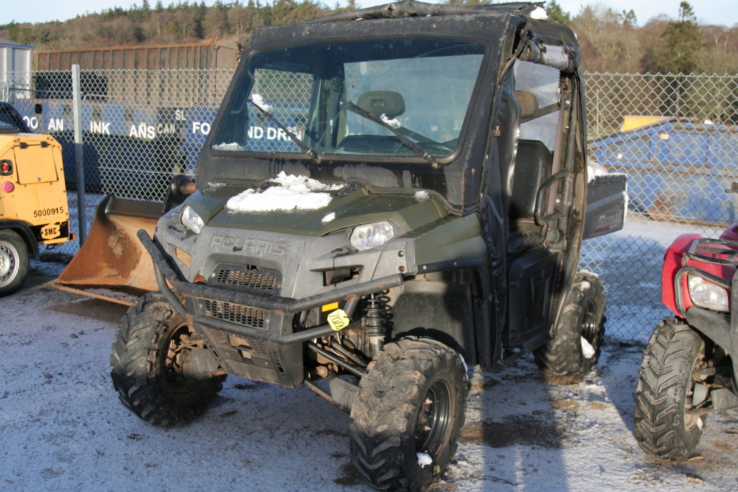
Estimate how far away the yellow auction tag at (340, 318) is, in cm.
312.1
